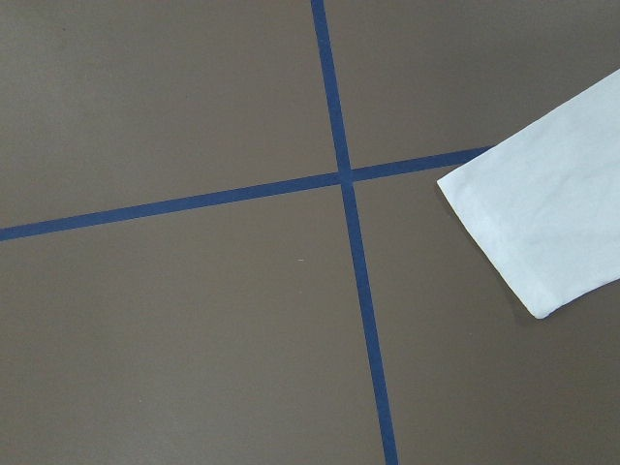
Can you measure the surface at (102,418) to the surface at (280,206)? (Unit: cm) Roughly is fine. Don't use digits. twenty-three centimetres
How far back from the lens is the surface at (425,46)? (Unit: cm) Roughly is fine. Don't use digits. thirty-five centimetres
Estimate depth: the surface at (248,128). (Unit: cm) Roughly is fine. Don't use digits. thirty-six centimetres
